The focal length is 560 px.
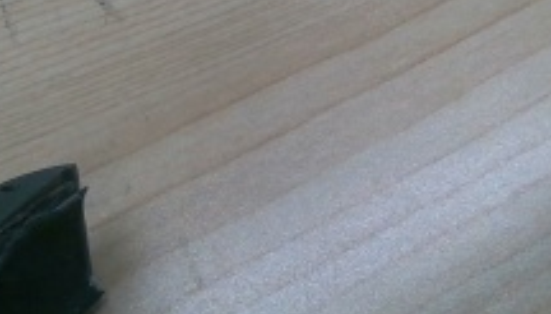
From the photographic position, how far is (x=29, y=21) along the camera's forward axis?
126 mm

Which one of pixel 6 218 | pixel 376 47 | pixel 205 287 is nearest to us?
pixel 6 218

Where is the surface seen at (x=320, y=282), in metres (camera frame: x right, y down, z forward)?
(0.008, 0.022, 0.097)

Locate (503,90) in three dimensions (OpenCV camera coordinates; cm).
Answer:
(4.7, -1.4, 11.2)

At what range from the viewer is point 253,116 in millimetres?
113

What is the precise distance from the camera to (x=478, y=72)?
11.5cm

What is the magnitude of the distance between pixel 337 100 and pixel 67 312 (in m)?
0.064

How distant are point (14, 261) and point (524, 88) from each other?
0.098m

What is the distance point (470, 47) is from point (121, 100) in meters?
0.075

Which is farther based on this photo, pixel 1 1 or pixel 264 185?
pixel 1 1

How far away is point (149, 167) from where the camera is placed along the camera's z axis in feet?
0.357

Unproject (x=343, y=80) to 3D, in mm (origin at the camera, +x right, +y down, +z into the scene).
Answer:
(14, -16, 115)

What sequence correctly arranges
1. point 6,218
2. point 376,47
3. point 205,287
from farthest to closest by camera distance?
point 376,47
point 205,287
point 6,218

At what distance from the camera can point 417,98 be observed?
4.44 inches

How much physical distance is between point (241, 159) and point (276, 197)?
0.011 m

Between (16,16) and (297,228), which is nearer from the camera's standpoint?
(297,228)

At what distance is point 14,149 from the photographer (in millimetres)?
112

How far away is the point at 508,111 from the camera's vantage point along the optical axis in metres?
0.110

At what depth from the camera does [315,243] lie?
0.101 meters

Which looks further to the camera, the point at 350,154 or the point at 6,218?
the point at 350,154

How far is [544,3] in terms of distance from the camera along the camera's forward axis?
0.399 feet
